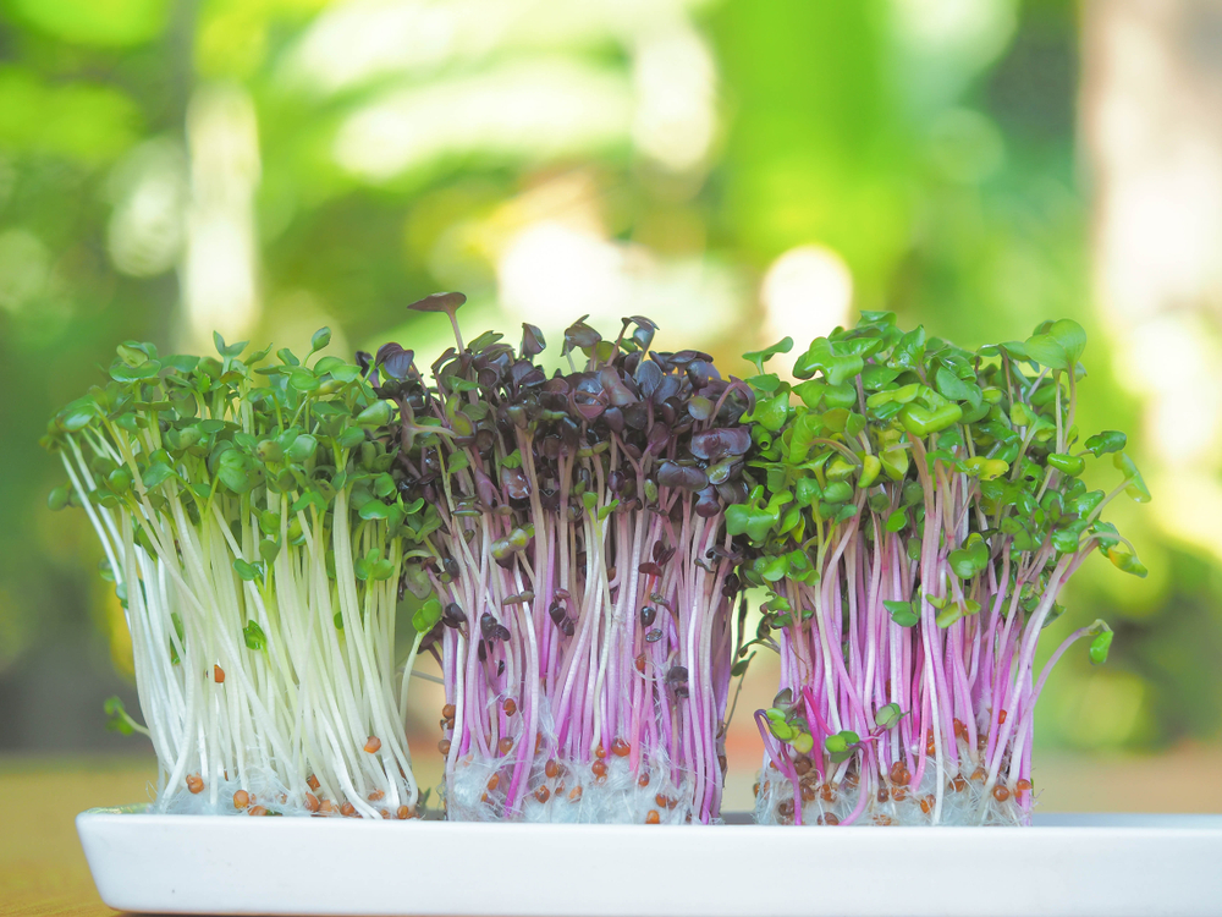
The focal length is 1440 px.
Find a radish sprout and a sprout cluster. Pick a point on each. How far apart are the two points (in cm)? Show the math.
Radish sprout: pixel (917, 566), depth: about 27.0 cm
Sprout cluster: pixel (592, 567), depth: about 26.6 cm
Offset across the image: about 6.1 cm
Depth offset = 27.0 - 26.6 = 0.4 cm
Total distance = sqrt(offset across the image^2 + depth offset^2) = sqrt(6.1^2 + 0.4^2) = 6.1 cm
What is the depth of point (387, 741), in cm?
27.2
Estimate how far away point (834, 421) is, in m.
0.247
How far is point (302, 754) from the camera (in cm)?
26.9
